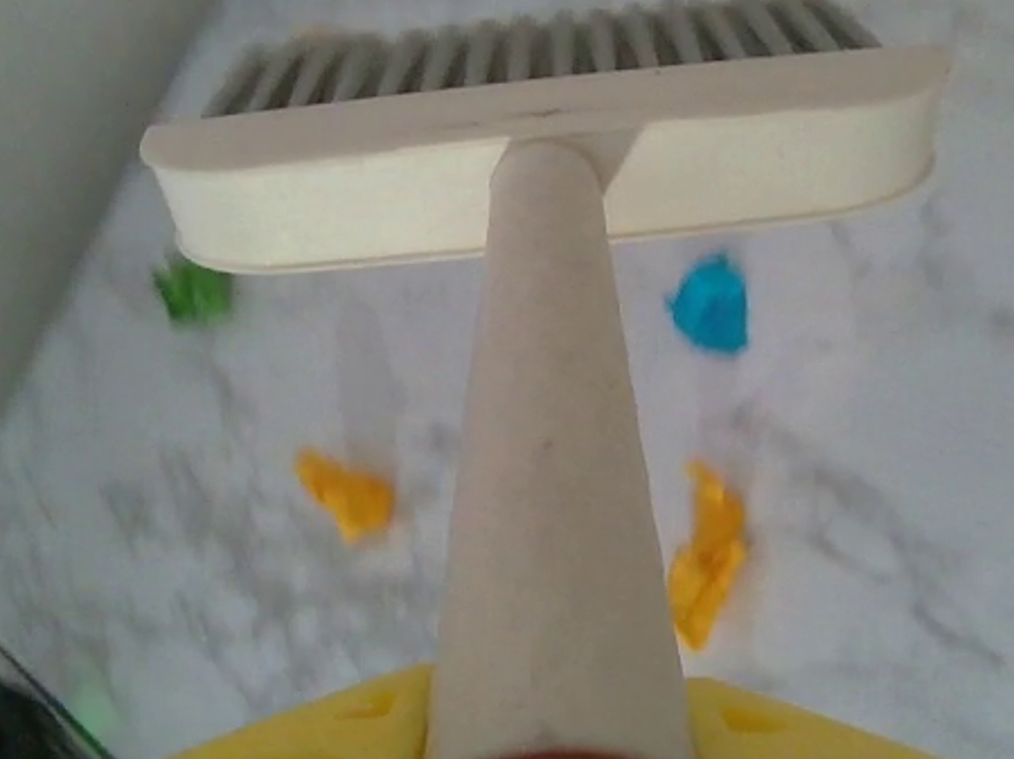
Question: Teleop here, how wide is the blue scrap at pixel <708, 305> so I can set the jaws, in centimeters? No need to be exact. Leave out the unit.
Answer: 4

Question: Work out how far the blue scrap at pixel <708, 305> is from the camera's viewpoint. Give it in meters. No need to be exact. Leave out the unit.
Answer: 0.35

